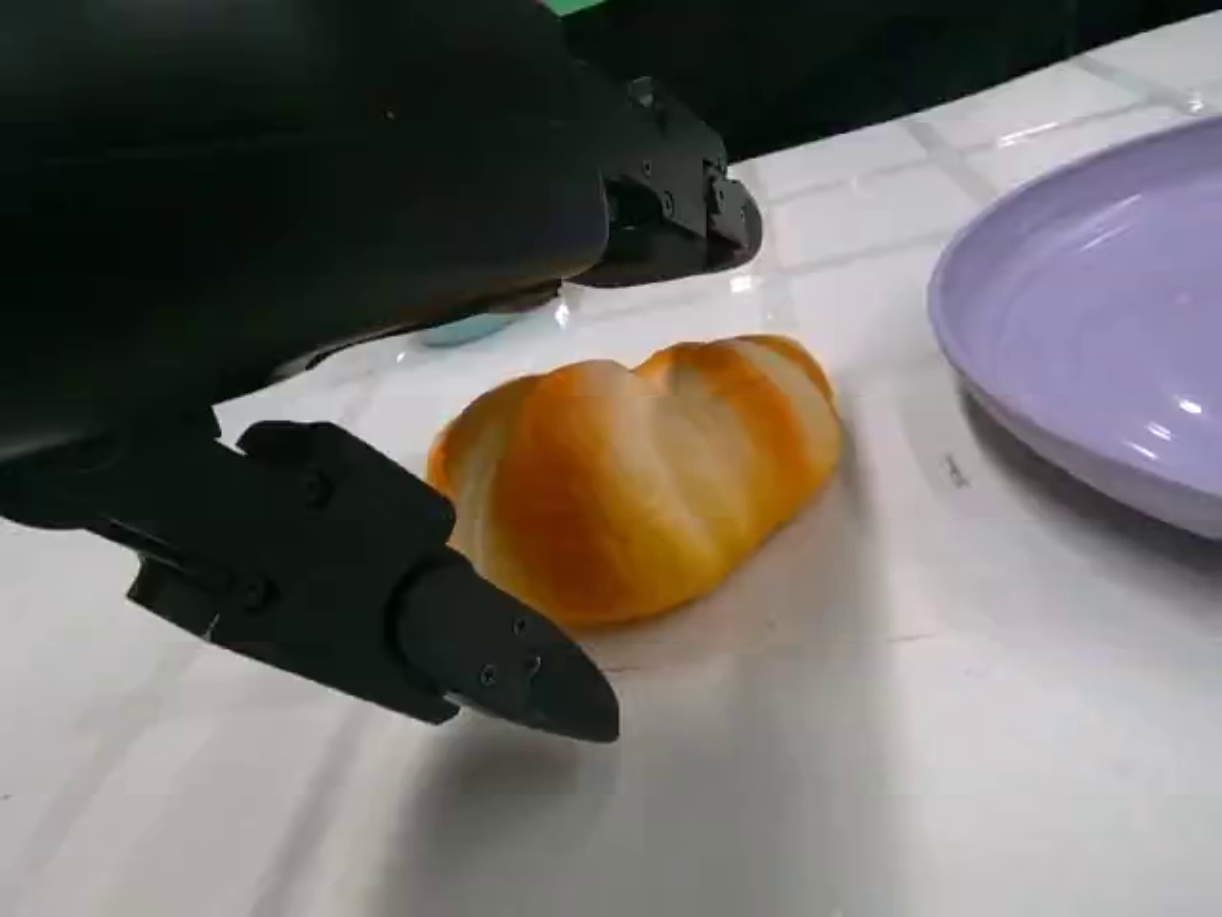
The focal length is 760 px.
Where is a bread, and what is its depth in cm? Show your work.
Pixel: (608, 486)
Edges: (610, 362), (675, 606)
Span in pixels = sqrt((675 - 610)^2 + (606 - 362)^2) = 253 px
True span: about 5.1 cm
Depth = focal length * true span / span in pixels = 760 * 5.1 / 253 = 15.3 cm
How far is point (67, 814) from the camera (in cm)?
17.1
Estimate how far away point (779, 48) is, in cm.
53.9
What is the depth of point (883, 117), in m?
0.562
